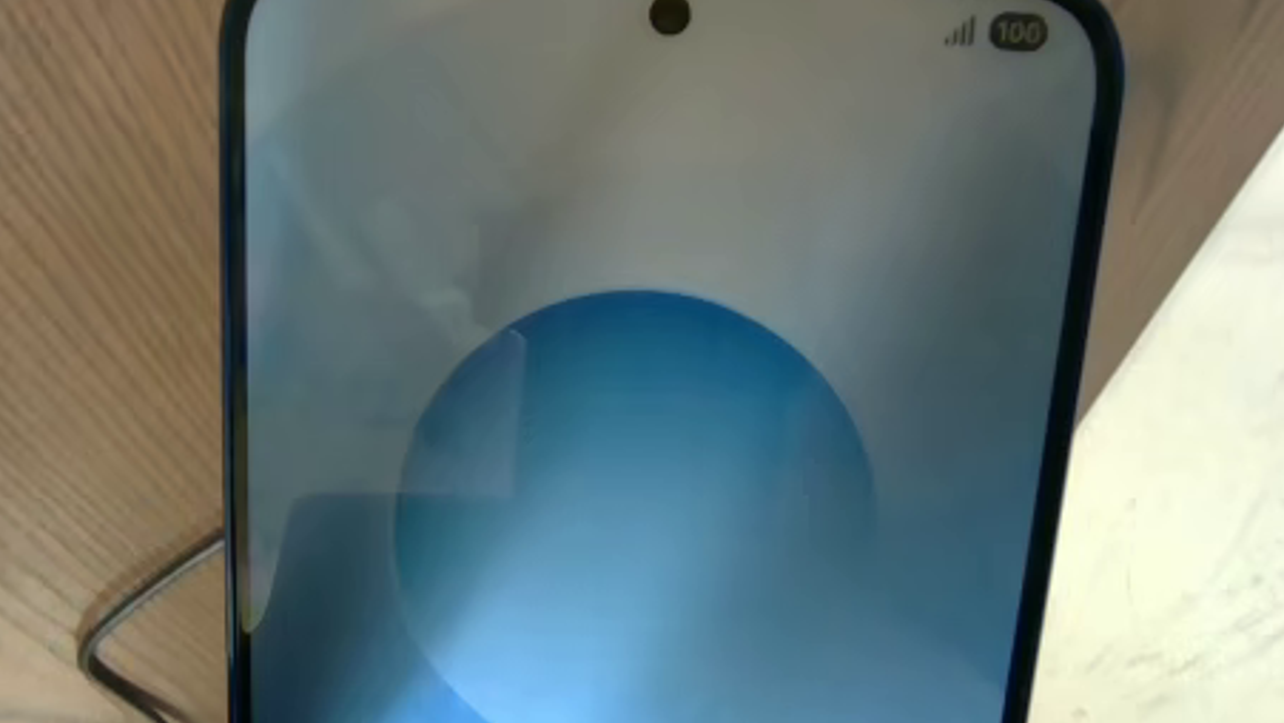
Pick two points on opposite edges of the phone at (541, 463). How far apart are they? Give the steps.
True size ≈ 7.3 cm
Edges: (229, 463), (1063, 463)
Size in pixels = 1063 - 229 = 834 px
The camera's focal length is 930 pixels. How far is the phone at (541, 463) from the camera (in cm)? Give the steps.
Depth = focal length × true size / size in pixels = 930 × 7.3 / 834 = 8.1 cm
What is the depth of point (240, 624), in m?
0.09
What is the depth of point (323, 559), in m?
0.08
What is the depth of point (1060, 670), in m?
0.71
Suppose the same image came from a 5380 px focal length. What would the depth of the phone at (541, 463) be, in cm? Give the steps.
Depth = focal length × true size / size in pixels = 5380 × 7.3 / 834 = 47.1 cm
